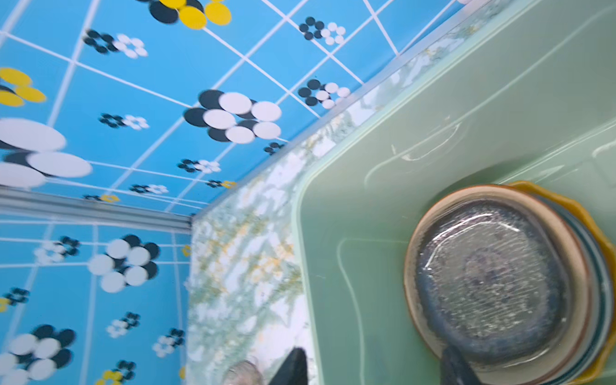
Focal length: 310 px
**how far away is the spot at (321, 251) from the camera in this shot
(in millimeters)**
It's roughly 291 mm from the lens.

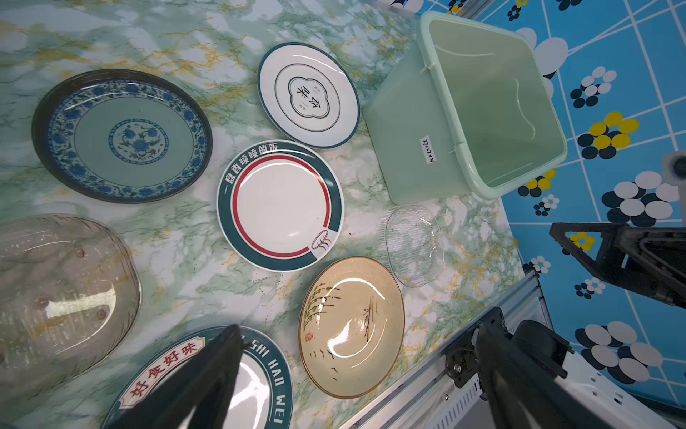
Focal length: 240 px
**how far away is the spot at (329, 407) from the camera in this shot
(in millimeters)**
It's roughly 340 mm from the lens.

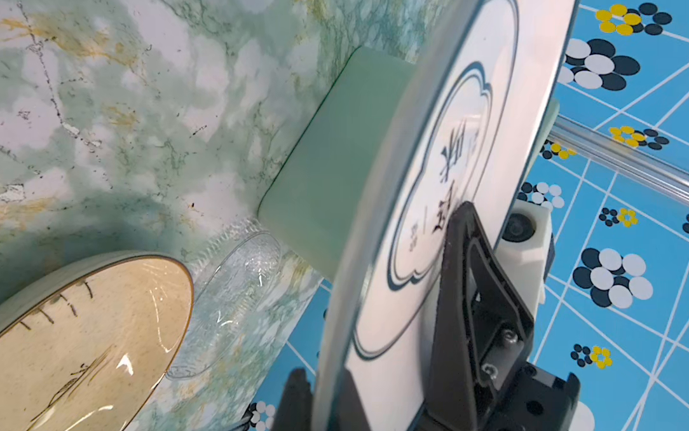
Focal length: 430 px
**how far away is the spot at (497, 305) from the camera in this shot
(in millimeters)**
It's roughly 202 mm from the lens.

